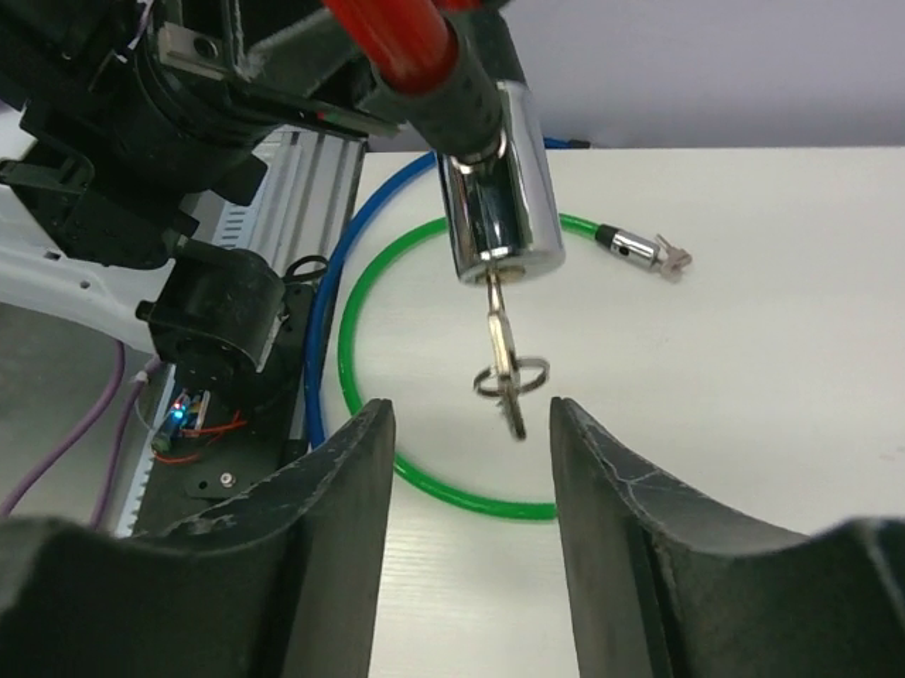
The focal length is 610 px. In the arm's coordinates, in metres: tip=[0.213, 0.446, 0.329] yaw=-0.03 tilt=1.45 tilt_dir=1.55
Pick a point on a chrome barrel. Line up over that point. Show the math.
Chrome barrel: pixel (499, 191)
Spot straight below the gripper: (489, 611)
Offset right in the picture ≈ 0.007 m
Offset up in the picture ≈ 0.026 m
Picture right, in the arm's axes = (cos(yaw), sin(yaw)) = (cos(-0.03), sin(-0.03)) = (1.000, -0.030)
Picture up, in the arm's axes = (-sin(yaw), cos(yaw)) = (0.030, 1.000)
Move = offset right · picture right + offset up · picture up = 0.007 · (1.000, -0.030) + 0.026 · (0.030, 1.000) = (0.008, 0.026) m
Target = tip + move = (0.213, 0.446) + (0.008, 0.026) = (0.221, 0.472) m
Length of the move = √(0.008² + 0.026²) = 0.027 m
Already lined up (within 0.02 m)? 0.027 ≥ 0.02, so no
